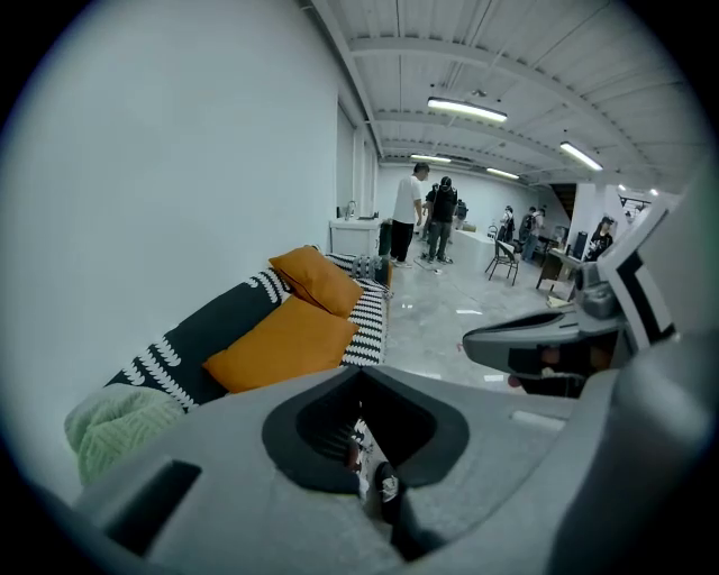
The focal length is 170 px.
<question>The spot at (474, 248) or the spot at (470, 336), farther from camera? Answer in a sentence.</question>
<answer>Between the spot at (474, 248) and the spot at (470, 336), the one lying at greater depth is the spot at (474, 248).</answer>
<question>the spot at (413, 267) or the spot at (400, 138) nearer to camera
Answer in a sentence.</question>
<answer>Between the spot at (413, 267) and the spot at (400, 138), the lens is nearest to the spot at (413, 267).</answer>
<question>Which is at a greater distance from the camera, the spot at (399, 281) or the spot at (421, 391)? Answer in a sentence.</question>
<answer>In this photo, of the spot at (399, 281) and the spot at (421, 391), the more distant one is the spot at (399, 281).</answer>
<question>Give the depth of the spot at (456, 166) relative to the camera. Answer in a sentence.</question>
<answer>As far as I can tell, the spot at (456, 166) is 4.11 meters from the camera.</answer>
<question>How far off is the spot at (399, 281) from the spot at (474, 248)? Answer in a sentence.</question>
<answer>As the crow flies, the spot at (474, 248) to the spot at (399, 281) is 1.83 meters.</answer>
